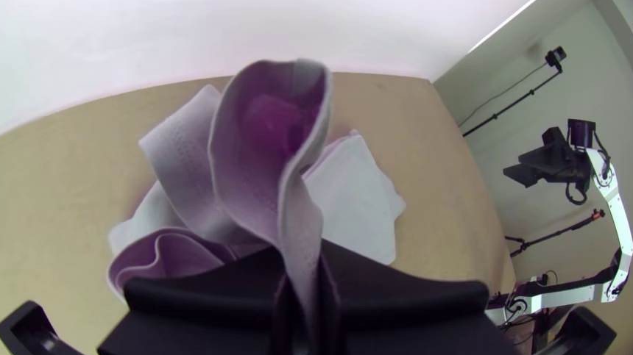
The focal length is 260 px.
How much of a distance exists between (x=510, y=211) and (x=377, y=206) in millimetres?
1718

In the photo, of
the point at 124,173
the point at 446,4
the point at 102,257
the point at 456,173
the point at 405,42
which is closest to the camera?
the point at 102,257

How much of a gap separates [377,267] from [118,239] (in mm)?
269

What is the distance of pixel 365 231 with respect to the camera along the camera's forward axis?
360mm

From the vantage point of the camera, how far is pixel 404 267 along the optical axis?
386 millimetres

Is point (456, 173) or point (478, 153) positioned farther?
point (478, 153)

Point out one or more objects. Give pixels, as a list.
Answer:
- t-shirt [265, 151]

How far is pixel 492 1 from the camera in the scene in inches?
17.73

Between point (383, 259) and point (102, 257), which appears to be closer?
point (102, 257)

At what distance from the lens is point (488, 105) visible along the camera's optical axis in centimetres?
131.8

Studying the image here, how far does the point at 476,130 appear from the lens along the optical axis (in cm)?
148.9

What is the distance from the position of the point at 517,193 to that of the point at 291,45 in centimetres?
179.9

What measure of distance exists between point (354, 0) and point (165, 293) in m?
0.443

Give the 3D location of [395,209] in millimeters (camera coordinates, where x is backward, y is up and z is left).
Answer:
(-418, -55, -135)

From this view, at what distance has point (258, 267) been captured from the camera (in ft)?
0.221

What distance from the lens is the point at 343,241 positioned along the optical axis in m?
0.334

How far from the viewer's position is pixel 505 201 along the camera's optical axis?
1.476 meters

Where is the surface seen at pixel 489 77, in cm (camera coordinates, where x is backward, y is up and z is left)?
(-124.0, 62.6, -109.2)
